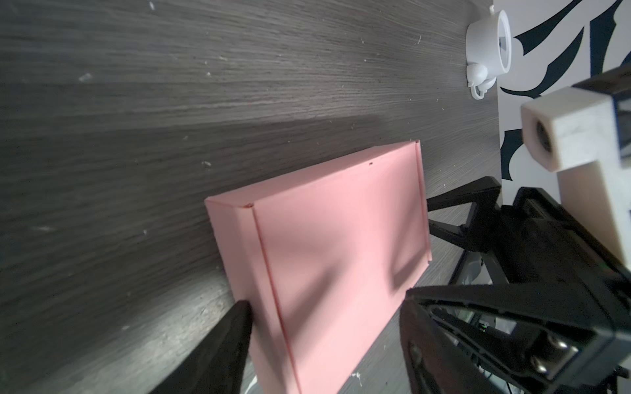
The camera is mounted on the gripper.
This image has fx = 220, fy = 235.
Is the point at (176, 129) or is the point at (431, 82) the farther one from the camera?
point at (431, 82)
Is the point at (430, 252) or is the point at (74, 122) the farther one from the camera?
point at (430, 252)
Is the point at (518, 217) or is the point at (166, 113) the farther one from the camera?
point at (518, 217)
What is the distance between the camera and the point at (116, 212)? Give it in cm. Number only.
9.5
